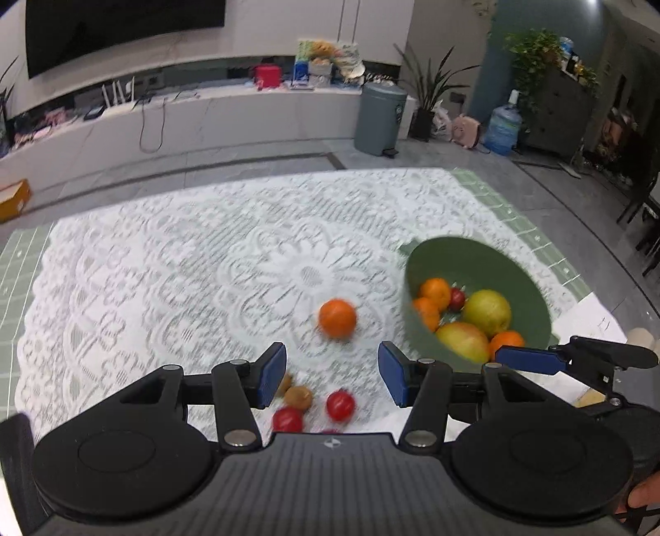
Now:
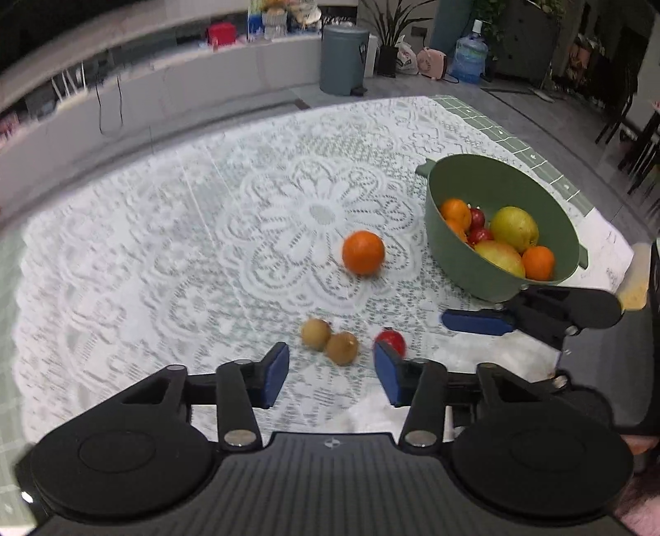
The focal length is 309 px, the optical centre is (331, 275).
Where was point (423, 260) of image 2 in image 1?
[396, 332]
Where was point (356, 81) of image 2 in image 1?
[388, 142]
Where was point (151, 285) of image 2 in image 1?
[151, 309]
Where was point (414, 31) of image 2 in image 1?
[453, 97]
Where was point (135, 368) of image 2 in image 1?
[124, 376]
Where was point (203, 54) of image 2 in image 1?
[247, 92]
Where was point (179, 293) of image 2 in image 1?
[173, 322]
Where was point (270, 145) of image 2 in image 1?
[282, 202]
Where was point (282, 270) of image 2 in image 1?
[265, 321]
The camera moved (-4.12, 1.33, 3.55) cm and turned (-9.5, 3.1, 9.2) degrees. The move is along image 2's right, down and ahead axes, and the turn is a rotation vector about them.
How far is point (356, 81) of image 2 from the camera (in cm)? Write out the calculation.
In image 1: (388, 142)
Lens distortion: too large to triangulate
Depth by eye ≈ 146.1 cm
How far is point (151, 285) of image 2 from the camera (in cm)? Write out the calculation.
In image 1: (151, 309)
Lens distortion: too large to triangulate
Depth by eye ≈ 29.4 cm
